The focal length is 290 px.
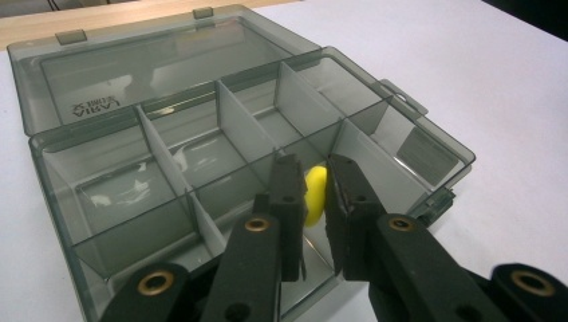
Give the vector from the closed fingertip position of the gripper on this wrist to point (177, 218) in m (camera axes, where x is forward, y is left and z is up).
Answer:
(0.020, 0.059, -0.019)

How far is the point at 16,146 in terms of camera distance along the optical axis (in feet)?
0.579

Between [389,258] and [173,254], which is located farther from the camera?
[173,254]

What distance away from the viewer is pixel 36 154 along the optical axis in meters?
0.129

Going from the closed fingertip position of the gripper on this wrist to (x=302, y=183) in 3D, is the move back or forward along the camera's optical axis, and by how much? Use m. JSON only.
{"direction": "back", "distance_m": 0.025}

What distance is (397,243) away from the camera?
6.3 cm

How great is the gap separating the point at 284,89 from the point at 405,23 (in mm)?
251

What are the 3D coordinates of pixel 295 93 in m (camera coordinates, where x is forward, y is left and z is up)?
(0.200, -0.008, 0.047)

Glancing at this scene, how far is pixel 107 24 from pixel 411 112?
32.0 cm

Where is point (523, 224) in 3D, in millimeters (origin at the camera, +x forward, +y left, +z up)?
(194, -161, -43)

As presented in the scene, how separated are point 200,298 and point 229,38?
0.268 meters

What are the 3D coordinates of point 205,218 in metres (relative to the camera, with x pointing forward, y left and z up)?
(0.119, 0.032, -0.023)

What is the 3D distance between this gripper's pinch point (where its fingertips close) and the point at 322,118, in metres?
0.083

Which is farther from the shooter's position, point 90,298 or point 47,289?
point 47,289

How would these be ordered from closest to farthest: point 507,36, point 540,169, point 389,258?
point 389,258 → point 540,169 → point 507,36

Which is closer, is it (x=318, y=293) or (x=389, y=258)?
(x=389, y=258)

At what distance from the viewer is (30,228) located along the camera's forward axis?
0.486 ft

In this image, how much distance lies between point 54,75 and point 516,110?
403mm

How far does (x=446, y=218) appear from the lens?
0.189 metres

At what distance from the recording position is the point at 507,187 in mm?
214

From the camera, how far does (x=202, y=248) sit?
15.1 centimetres

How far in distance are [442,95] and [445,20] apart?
179 millimetres

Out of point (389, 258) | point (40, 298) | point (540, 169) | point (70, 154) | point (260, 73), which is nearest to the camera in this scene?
point (389, 258)

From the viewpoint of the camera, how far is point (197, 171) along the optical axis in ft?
0.597

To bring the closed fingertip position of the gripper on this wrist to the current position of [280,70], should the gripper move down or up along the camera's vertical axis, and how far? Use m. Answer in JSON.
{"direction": "up", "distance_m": 0.070}

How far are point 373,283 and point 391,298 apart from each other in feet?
0.034

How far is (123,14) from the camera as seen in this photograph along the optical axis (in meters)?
0.326
